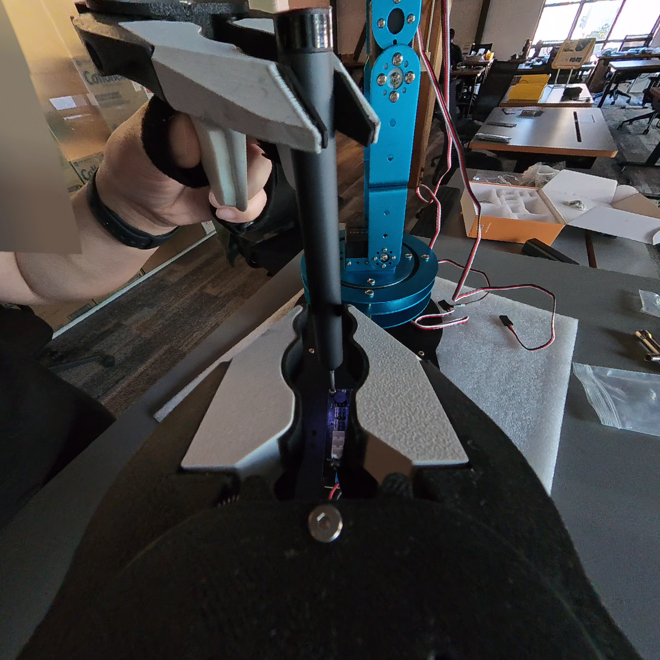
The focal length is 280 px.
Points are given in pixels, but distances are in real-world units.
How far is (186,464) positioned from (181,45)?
126mm

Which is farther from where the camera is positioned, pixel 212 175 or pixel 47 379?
pixel 47 379

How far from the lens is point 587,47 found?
2.829 metres

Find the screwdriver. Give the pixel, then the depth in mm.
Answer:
(314, 178), 97 mm

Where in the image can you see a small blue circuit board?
[339,421]

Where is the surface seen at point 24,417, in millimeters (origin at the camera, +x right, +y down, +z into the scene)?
(-243, 70, 220)

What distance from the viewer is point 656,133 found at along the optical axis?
3.984m

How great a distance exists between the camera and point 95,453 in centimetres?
22.2

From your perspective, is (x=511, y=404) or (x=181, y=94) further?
(x=511, y=404)

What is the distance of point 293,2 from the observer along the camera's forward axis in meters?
3.364

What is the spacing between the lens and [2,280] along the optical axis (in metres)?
0.276

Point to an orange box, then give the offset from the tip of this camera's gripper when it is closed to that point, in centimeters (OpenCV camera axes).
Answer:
(514, 214), offset (68.5, -41.5, 87.3)

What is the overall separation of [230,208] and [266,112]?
0.113m

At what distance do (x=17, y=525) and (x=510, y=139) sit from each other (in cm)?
251.1

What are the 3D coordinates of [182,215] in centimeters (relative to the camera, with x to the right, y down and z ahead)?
(-11.1, -8.6, 20.7)

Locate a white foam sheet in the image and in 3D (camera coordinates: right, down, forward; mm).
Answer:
(500, 375), at (151, 40, 245)

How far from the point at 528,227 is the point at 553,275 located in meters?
0.809

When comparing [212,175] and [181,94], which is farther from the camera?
[212,175]

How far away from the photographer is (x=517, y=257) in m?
0.372

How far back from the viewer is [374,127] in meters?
0.087

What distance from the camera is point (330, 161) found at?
3.81 inches
